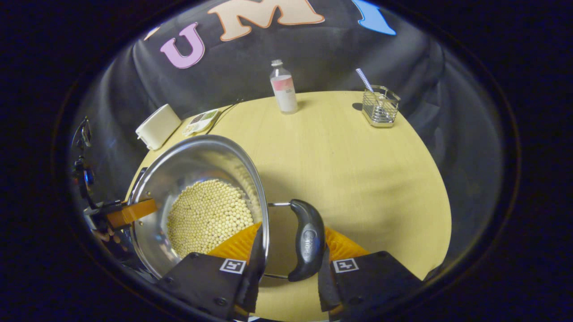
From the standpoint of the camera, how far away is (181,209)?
176 mm

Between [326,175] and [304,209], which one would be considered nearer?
[304,209]

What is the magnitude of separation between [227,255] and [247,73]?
614 mm

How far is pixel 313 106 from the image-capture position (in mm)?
427

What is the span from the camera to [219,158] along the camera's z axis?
0.177 meters

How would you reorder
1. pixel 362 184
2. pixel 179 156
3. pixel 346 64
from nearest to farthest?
pixel 179 156
pixel 362 184
pixel 346 64

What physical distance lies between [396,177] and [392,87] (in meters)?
0.496

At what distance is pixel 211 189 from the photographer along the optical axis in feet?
0.629

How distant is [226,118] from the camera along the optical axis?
1.556ft

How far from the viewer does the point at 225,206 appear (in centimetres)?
17.3

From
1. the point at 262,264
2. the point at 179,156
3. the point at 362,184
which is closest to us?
the point at 262,264

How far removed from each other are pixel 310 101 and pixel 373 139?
0.901 ft

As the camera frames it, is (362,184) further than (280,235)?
Yes

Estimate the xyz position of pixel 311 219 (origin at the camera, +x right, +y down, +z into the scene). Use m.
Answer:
(0.018, 0.047, 0.100)

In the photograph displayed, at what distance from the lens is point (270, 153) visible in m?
0.319

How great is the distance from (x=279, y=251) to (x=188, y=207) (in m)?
0.163

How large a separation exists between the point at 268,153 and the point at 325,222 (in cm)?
20.3

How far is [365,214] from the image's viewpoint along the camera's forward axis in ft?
0.654

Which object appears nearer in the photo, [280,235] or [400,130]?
[280,235]

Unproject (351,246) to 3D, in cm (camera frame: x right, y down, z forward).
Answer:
(4.7, 6.8, 8.2)

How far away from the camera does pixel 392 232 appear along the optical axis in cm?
16.6

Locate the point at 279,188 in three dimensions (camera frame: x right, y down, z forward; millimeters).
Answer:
(-16, 49, 260)

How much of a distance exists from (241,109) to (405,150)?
0.566 metres
